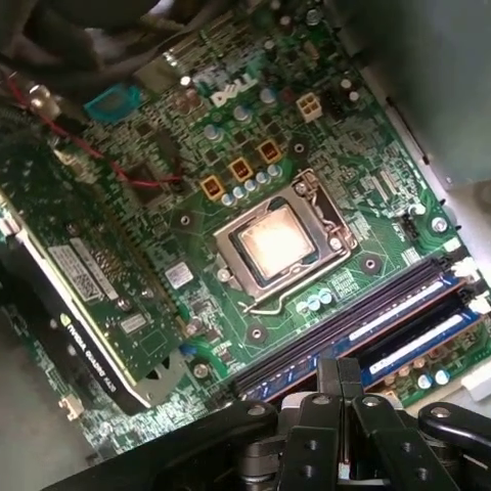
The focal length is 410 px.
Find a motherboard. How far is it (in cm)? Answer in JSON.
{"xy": [250, 229], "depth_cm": 22.1}
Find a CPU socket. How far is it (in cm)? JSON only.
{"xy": [284, 242], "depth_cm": 22.1}
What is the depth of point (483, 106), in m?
0.145
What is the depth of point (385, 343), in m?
0.210
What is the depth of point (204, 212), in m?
0.226
